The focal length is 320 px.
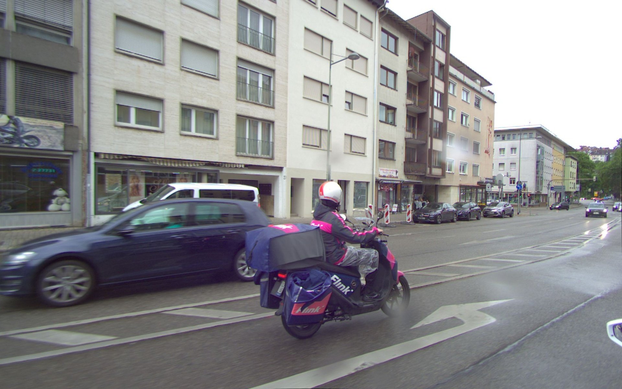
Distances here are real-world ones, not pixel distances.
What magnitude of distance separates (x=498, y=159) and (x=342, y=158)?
57227 millimetres

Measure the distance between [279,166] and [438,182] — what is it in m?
23.9

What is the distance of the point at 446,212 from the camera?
22978mm

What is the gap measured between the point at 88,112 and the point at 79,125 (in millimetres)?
600

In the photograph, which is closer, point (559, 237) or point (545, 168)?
point (559, 237)

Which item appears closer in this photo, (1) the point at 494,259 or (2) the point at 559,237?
(1) the point at 494,259

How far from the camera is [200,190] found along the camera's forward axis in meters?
11.5

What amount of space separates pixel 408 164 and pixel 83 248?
2728 centimetres

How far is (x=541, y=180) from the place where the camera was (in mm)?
70703

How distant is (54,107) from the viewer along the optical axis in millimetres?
11953

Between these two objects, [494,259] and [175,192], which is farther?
[175,192]

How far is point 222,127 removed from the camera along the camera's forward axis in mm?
16468

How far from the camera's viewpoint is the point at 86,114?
12277mm

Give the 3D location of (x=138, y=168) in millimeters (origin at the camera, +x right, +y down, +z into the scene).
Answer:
(-7753, -1229, 14108)

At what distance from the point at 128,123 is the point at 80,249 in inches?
428

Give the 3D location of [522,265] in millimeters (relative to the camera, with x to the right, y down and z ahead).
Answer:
(4702, 1485, 7193)

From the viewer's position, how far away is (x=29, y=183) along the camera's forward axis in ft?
56.5

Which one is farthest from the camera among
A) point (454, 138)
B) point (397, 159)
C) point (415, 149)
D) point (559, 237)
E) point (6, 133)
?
point (454, 138)

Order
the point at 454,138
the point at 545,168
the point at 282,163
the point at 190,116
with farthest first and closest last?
the point at 545,168 > the point at 454,138 > the point at 282,163 > the point at 190,116

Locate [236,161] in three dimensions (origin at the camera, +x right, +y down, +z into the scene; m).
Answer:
(-4.12, -1.82, 17.06)

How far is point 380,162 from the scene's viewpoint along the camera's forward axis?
87.3ft

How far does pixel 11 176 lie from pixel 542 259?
23995 millimetres

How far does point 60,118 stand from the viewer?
466 inches
